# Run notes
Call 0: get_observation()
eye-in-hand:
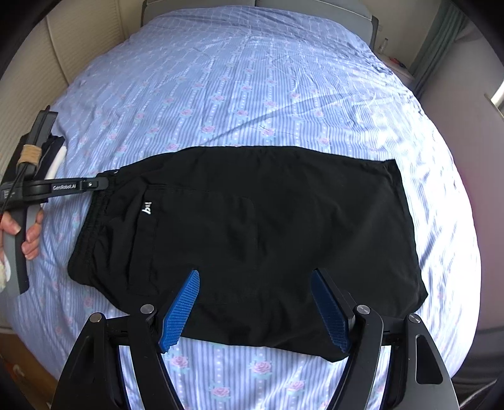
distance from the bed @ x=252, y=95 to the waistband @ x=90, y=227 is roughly 14.7 in
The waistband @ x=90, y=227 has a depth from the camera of 8.2 in.
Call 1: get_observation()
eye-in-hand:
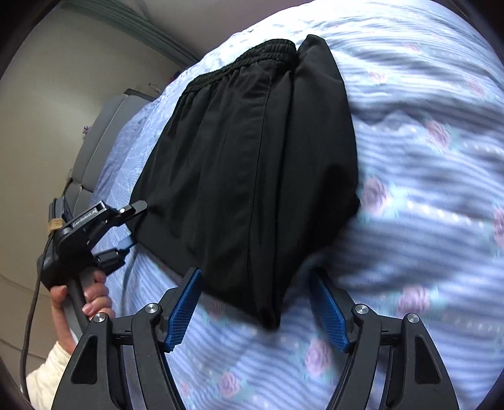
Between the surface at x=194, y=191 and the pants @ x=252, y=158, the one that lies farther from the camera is the surface at x=194, y=191.
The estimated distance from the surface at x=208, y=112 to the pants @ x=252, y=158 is 4.6 in.
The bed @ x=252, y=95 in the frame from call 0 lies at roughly 13.4 in from the camera.
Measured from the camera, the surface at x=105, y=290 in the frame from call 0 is 7.1 in away.
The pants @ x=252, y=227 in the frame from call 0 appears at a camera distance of 9.2 in.
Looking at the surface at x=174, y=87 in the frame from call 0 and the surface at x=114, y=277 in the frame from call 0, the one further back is the surface at x=174, y=87 in the frame from call 0.
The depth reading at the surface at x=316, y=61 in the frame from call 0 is 18.1 in.
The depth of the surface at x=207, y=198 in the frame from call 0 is 9.5 in.
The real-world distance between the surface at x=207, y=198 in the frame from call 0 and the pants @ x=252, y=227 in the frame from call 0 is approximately 2.6 in.
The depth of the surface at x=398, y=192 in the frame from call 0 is 11.1 in.
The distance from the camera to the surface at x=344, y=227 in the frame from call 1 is 3.6 in.
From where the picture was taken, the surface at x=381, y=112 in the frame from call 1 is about 3.6 in away.
